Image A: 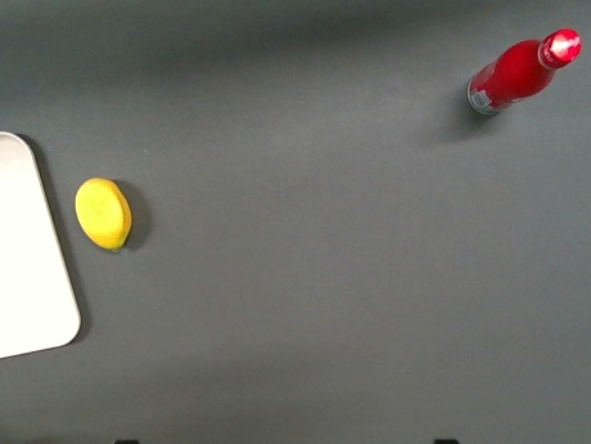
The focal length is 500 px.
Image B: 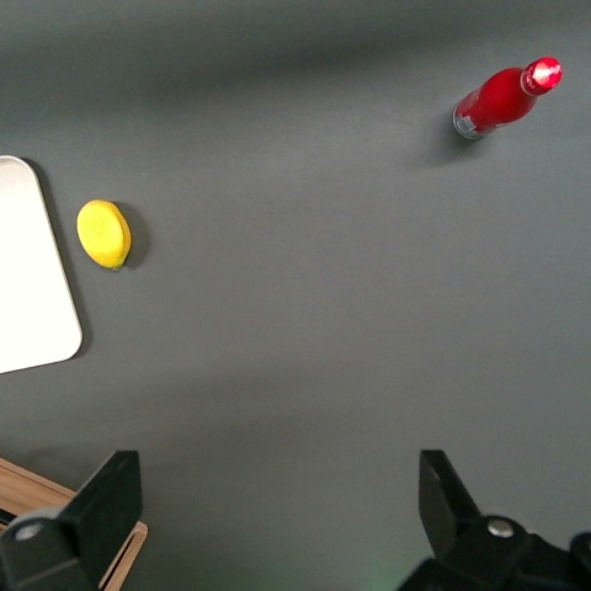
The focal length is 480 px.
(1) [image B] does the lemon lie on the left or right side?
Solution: left
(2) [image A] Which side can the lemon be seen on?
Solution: left
